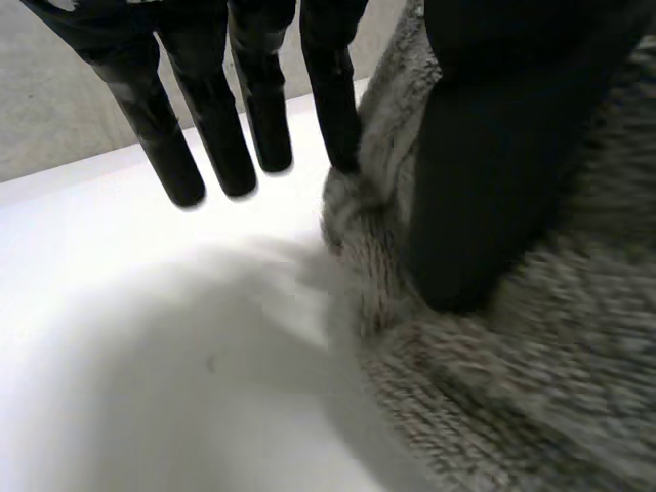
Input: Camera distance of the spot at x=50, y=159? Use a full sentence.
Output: Looking through the camera, the spot at x=50, y=159 is about 20.5 inches away.
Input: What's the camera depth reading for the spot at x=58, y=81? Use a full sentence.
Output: In camera coordinates, the spot at x=58, y=81 has a depth of 20.0 inches.
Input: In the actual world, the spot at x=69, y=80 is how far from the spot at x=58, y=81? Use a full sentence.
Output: In the real scene, the spot at x=69, y=80 and the spot at x=58, y=81 are separated by 0.5 inches, point to point.
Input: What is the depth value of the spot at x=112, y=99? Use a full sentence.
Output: From the lens, the spot at x=112, y=99 is about 21.9 inches away.
